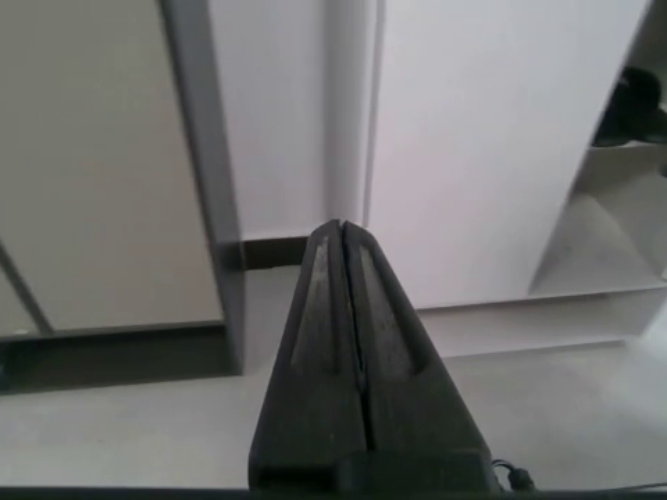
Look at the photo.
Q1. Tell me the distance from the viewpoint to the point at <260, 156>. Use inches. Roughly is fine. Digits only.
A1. 29

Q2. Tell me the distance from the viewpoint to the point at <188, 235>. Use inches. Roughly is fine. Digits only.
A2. 20

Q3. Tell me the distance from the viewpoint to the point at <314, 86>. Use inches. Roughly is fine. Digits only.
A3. 26

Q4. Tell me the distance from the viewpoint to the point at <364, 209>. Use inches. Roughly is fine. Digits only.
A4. 20

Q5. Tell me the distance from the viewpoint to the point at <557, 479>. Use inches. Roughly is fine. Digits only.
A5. 24

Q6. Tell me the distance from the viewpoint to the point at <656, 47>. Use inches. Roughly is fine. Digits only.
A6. 27

